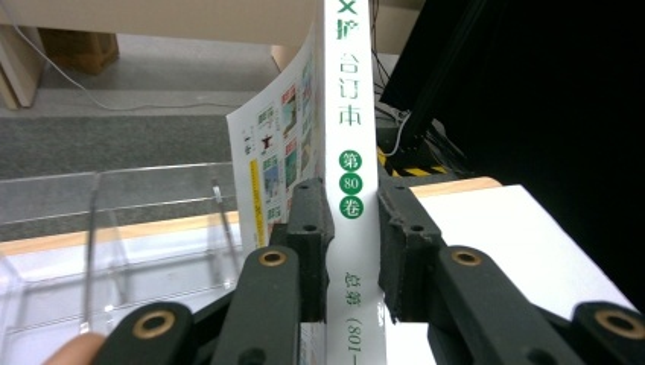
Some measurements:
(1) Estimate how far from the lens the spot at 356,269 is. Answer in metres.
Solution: 0.095 m
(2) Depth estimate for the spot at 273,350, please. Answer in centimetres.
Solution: 4.8 cm
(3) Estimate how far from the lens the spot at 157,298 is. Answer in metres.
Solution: 0.303 m
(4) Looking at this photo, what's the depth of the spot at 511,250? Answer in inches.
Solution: 18.0 in
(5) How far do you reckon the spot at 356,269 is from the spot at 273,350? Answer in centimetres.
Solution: 5.0 cm
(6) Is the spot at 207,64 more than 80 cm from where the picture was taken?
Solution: Yes
